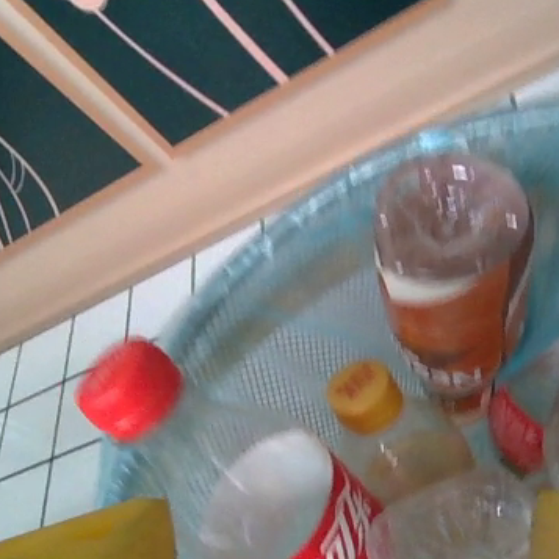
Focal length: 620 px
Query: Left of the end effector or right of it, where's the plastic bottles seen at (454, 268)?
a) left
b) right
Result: b)
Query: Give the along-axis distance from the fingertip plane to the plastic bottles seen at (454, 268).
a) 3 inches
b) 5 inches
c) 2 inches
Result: b)
